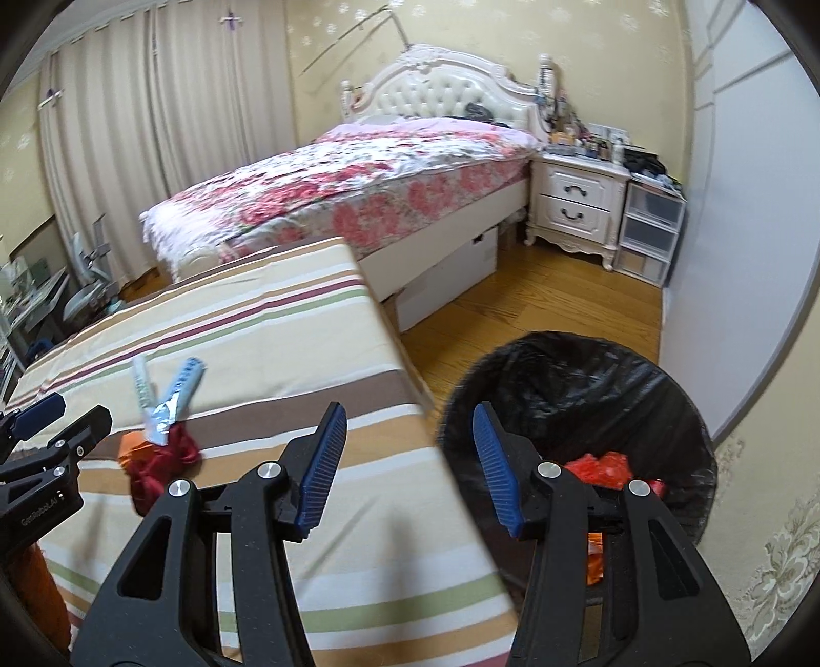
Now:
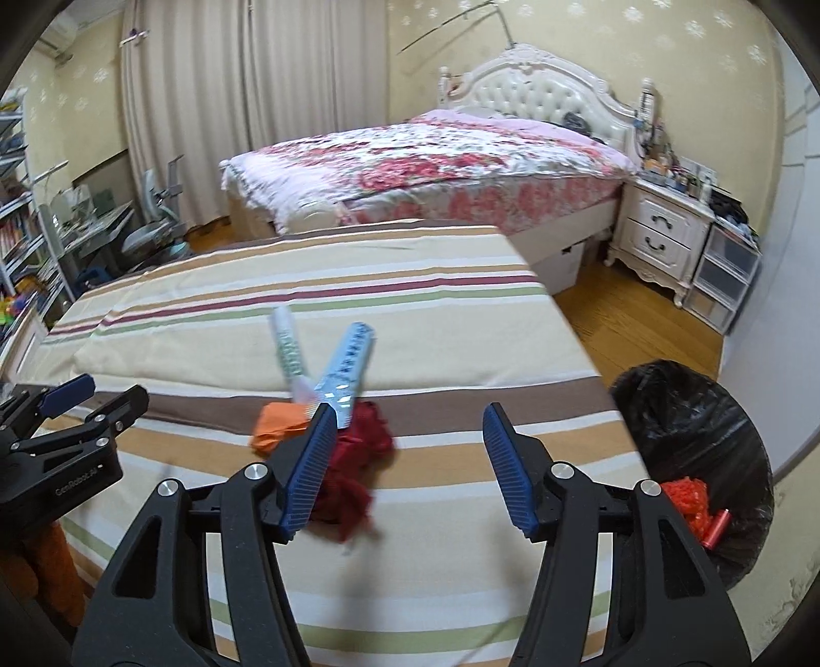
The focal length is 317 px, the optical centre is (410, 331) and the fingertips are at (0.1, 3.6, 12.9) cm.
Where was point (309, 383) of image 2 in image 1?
[150, 413]
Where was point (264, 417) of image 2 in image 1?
[123, 444]
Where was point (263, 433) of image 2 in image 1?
[121, 456]
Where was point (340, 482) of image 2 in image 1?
[150, 483]
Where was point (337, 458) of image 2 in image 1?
[151, 466]
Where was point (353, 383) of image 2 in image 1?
[176, 408]
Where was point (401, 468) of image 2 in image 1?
[205, 474]
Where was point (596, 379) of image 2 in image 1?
[392, 373]
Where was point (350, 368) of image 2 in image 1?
[174, 396]
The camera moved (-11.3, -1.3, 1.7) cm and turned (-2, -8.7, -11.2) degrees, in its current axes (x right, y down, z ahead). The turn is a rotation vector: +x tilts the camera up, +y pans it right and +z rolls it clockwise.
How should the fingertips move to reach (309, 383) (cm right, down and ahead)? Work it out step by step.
Match in image 1: (150, 413)
Lens distortion: too large to triangulate
Depth ≈ 19.0 cm
Right of the camera ≈ -6.4 cm
Down from the camera ≈ 3.2 cm
From the fingertips = (right, down, depth) - fingertips = (-6.4, 3.2, 19.0) - (0.1, 3.6, 12.9) = (-6.5, -0.4, 6.1) cm
Between the fingers? no
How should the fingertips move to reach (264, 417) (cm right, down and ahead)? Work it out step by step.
Match in image 1: (123, 444)
Lens distortion: too large to triangulate
Depth ≈ 16.4 cm
Right of the camera ≈ -8.4 cm
Down from the camera ≈ 5.0 cm
From the fingertips = (right, down, depth) - fingertips = (-8.4, 5.0, 16.4) - (0.1, 3.6, 12.9) = (-8.5, 1.4, 3.5) cm
Between the fingers? no
